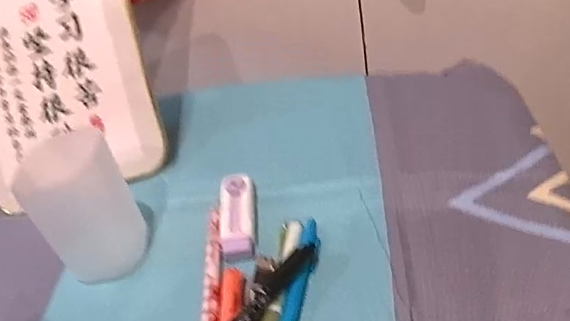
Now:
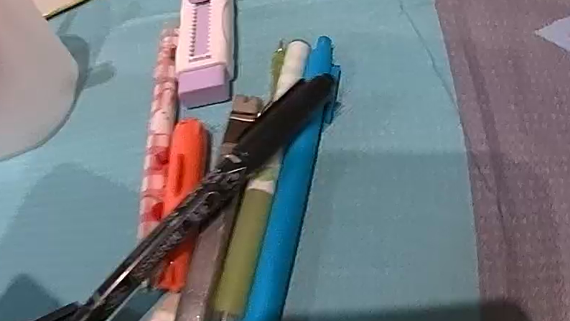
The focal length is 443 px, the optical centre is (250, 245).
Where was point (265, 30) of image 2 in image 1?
[274, 212]
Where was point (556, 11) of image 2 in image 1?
[465, 184]
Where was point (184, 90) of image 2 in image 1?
[225, 250]
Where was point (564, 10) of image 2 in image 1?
[471, 182]
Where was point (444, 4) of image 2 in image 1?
[388, 191]
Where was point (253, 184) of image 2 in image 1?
[271, 307]
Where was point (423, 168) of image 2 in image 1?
[367, 297]
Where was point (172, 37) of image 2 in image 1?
[217, 214]
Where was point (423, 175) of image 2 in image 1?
[366, 301]
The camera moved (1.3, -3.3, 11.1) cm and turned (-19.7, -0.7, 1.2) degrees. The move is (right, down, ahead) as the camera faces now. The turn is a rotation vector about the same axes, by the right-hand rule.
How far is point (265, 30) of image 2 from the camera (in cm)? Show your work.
Same point in image 1: (274, 212)
Lens distortion: too large to triangulate
Depth ~ 19.0 cm
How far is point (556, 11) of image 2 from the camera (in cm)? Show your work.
Same point in image 1: (465, 184)
Lens distortion: too large to triangulate
Depth ~ 15.8 cm
